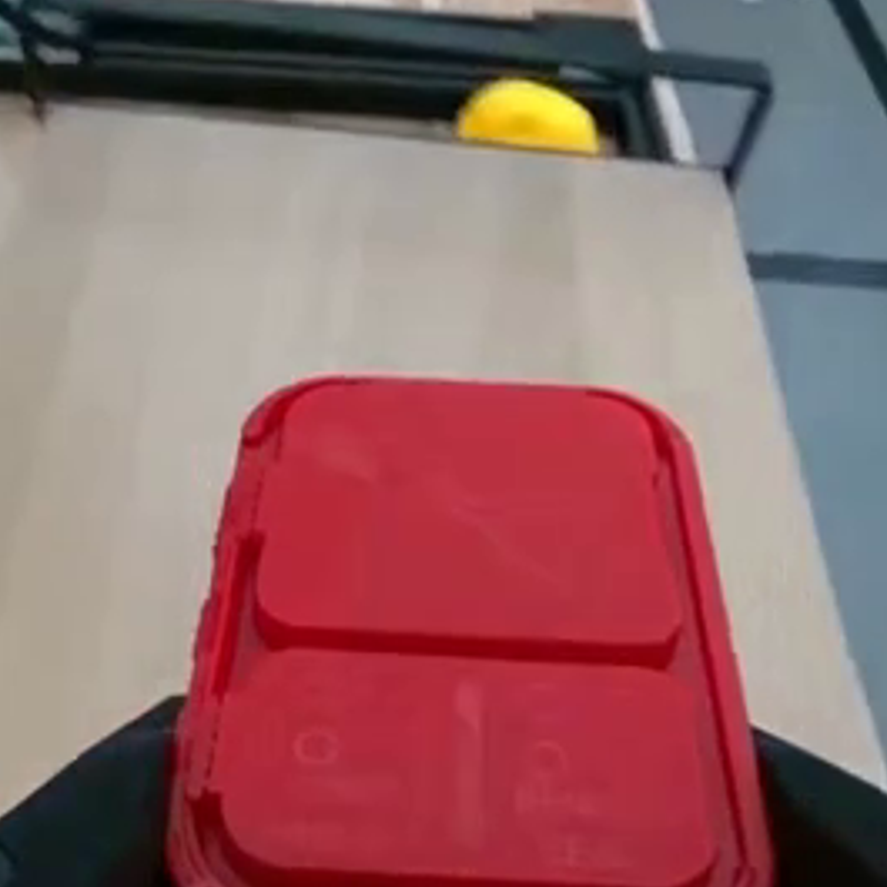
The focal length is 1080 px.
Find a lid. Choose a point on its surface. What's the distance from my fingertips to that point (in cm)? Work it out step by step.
Where the fingertips would meet: at (454, 752), depth ~ 10.9 cm
Lid: at (466, 791), depth ~ 8.1 cm
Ahead = object depth - fingertip depth = 8.1 - 10.9 = -2.8 cm
Right of the fingertips ~ -0.2 cm
Down from the fingertips ~ -0.2 cm
Straight-line distance = sqrt(ahead**2 + right**2 + down**2) = sqrt((-2.8)**2 + (-0.2)**2 + (-0.2)**2) = 2.8 cm
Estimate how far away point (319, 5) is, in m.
0.587
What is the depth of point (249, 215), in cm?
28.7
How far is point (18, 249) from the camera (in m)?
0.273
